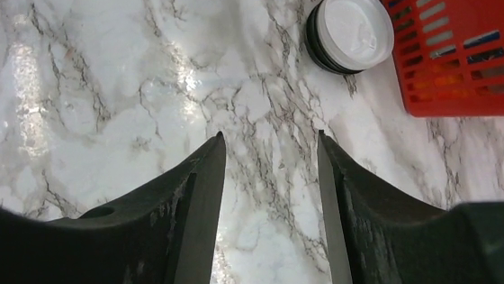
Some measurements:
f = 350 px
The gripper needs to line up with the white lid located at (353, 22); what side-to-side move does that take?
8.3 cm to the right, more or less.

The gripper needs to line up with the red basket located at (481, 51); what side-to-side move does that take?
18.1 cm to the right, more or less.

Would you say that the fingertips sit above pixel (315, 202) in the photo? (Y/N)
Y.

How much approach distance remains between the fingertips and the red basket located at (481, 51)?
About 14.8 cm along the axis.

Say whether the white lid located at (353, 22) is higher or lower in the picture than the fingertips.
In the picture, the white lid located at (353, 22) appears higher than the fingertips.

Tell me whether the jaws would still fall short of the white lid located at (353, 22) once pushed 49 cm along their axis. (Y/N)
N

